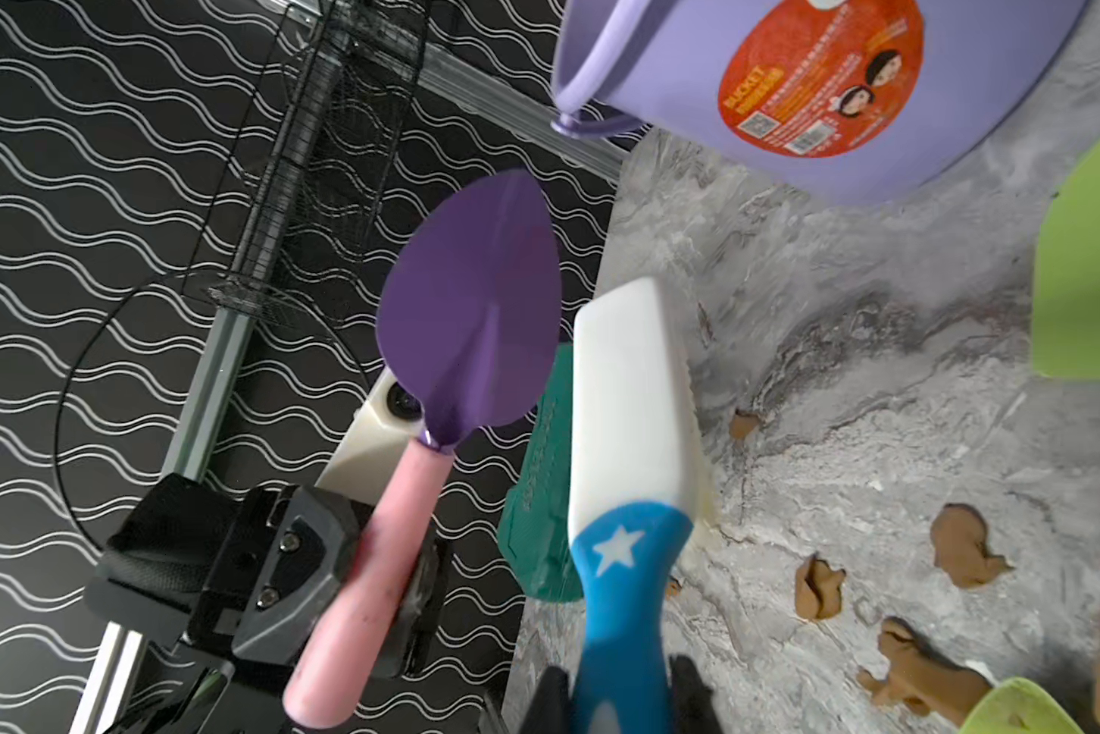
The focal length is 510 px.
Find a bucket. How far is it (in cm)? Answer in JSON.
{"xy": [840, 69], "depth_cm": 20.2}
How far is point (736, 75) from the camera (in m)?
0.204
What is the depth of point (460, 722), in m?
0.655
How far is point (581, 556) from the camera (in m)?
0.113
